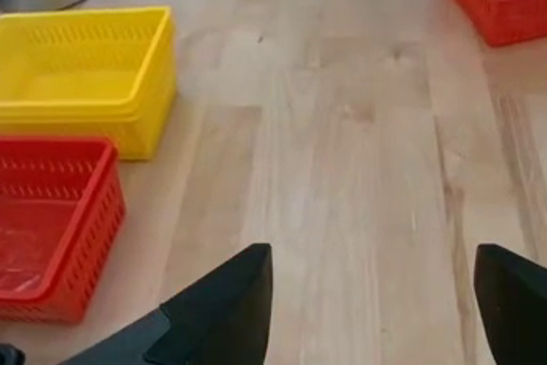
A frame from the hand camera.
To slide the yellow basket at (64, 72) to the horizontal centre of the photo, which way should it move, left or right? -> Right.
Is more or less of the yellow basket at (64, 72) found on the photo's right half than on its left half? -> Less.
